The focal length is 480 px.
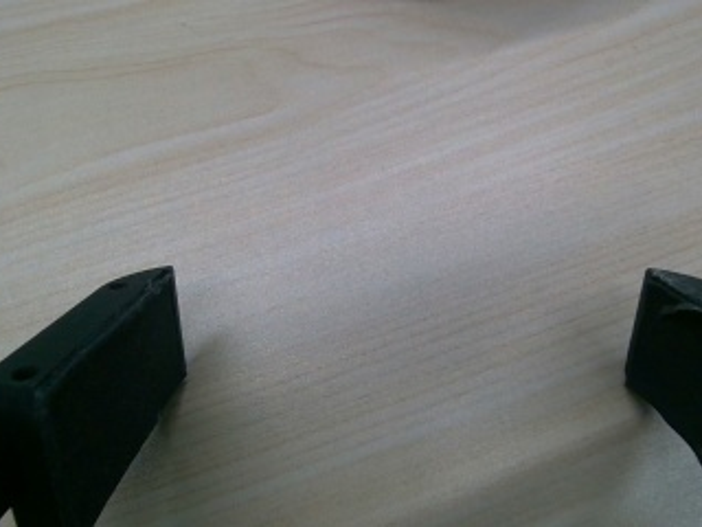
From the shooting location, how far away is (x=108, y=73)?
5.61 inches

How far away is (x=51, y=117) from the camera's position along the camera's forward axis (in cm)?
13.5

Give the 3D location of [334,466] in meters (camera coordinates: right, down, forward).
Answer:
(-0.003, 0.040, 0.093)

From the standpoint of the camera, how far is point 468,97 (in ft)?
0.442

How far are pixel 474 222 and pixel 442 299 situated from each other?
22mm

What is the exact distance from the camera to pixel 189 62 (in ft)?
0.472

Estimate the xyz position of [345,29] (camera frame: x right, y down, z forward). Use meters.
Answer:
(-0.002, -0.073, 0.148)

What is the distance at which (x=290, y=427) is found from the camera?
9.7 centimetres

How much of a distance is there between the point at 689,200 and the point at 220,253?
0.387ft

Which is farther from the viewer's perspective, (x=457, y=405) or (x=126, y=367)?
(x=457, y=405)

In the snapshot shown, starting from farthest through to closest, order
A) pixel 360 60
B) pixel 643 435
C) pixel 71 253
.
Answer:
pixel 360 60 → pixel 71 253 → pixel 643 435

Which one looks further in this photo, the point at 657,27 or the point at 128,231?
the point at 657,27

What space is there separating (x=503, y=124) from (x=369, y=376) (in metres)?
0.079

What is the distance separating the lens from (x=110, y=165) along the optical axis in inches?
5.01

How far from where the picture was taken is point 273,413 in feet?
0.322

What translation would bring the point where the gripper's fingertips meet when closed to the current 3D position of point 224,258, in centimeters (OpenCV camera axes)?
(-4.2, -0.9, 0.1)

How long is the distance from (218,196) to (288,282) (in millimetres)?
31

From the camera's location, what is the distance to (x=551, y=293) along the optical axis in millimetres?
108

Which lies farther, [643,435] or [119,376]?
[643,435]

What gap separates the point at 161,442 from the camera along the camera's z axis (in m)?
0.096

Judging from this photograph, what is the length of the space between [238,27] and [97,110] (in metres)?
0.050

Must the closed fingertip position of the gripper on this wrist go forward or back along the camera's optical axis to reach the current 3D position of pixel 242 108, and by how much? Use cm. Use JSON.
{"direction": "forward", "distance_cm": 2.2}

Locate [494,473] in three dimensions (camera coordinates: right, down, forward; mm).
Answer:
(28, 41, 92)

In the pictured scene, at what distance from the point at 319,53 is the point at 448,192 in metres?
0.062

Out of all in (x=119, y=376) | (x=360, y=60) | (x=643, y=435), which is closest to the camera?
(x=119, y=376)

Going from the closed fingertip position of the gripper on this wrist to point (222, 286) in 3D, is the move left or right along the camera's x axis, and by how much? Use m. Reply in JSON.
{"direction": "left", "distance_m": 0.042}

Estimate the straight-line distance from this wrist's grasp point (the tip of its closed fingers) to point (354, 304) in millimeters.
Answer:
13
